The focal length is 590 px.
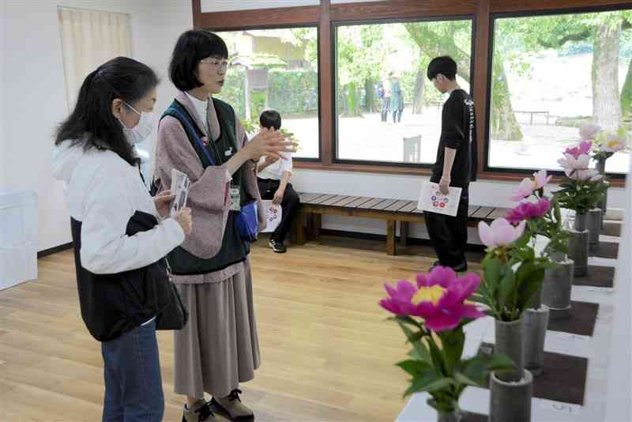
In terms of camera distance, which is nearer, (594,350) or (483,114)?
(594,350)

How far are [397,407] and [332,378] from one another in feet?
1.26

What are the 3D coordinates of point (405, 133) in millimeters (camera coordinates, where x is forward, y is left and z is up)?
(5004, -762, 654)

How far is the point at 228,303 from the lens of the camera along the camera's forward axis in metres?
2.24

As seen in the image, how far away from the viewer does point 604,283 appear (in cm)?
184

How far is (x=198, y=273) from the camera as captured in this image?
2.15 m

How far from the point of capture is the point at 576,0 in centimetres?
415

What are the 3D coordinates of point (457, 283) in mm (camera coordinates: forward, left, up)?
(873, -209, -107)

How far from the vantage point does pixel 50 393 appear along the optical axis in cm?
271

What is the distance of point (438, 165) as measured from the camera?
4.04 m

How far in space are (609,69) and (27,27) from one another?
4350mm

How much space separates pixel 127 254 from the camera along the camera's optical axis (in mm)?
1503

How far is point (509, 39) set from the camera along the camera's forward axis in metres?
4.46

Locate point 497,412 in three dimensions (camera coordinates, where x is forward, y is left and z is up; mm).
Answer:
(1027, -316, -351)

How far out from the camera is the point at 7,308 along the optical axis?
378cm

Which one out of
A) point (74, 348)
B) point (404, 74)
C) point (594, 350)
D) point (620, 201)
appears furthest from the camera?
point (404, 74)

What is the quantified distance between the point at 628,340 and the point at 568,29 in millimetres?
4003

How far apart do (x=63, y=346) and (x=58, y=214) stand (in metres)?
2.06

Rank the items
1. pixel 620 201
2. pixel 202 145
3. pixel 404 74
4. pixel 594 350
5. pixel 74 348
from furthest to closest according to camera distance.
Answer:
1. pixel 404 74
2. pixel 620 201
3. pixel 74 348
4. pixel 202 145
5. pixel 594 350

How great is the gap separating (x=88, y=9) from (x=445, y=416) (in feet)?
16.7

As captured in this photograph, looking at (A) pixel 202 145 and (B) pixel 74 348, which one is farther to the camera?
(B) pixel 74 348

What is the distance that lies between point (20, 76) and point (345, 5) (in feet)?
8.66
